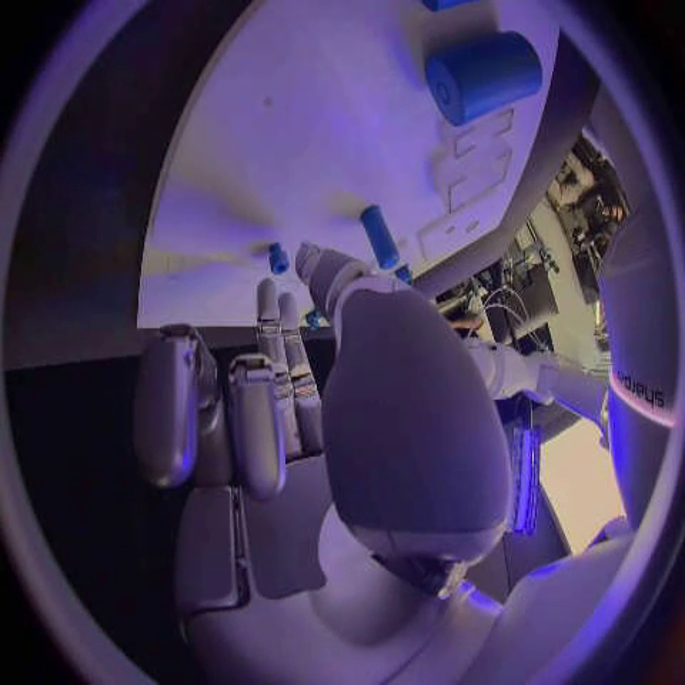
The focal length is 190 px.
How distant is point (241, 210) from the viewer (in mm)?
100

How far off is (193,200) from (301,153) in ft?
0.21

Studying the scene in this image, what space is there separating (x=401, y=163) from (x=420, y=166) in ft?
0.06

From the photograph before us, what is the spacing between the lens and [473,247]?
0.33m

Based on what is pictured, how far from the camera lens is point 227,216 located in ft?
0.32

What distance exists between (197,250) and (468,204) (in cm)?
26.6

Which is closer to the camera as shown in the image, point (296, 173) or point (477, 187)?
point (296, 173)

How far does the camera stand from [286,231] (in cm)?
13.5

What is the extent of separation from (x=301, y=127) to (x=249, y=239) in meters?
0.07

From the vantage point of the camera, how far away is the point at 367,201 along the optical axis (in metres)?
0.14

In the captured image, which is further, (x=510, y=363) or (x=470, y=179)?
(x=510, y=363)

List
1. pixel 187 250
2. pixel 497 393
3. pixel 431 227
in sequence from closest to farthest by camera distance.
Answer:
1. pixel 187 250
2. pixel 431 227
3. pixel 497 393

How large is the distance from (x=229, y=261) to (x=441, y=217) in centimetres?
22.3

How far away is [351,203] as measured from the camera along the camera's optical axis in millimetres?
134

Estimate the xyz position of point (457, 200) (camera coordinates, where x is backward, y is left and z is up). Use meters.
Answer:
(-0.139, -0.110, 0.104)

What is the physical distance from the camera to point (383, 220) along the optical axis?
0.13 metres

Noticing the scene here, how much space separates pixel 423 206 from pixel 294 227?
127mm

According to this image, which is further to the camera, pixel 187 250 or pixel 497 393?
pixel 497 393

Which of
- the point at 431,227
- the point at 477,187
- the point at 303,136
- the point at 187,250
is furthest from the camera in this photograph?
the point at 431,227

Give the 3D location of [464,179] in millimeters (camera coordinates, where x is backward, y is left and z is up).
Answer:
(-117, -105, 108)

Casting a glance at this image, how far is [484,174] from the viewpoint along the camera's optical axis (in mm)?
117

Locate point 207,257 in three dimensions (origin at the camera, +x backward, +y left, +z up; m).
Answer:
(-0.117, 0.095, 0.049)

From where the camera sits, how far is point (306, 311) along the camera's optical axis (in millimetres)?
285
